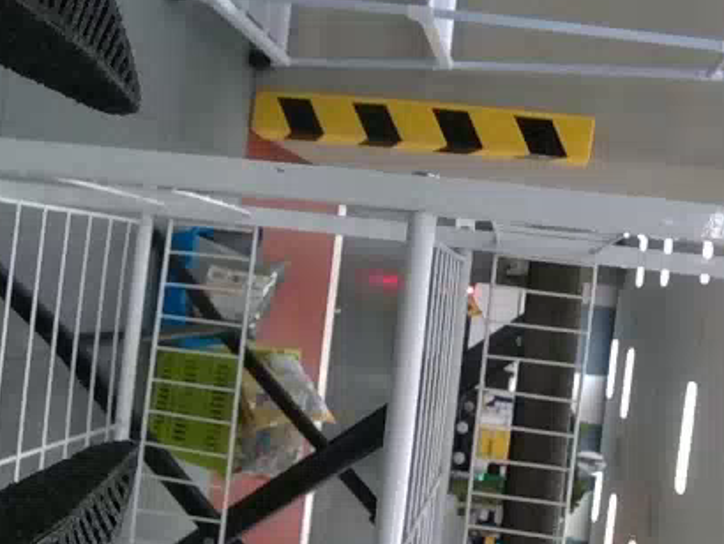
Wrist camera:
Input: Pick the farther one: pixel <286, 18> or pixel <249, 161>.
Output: pixel <286, 18>
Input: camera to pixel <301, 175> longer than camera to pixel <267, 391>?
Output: Nope.
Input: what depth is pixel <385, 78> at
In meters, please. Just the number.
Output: 1.62
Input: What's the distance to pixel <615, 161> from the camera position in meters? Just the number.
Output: 1.50
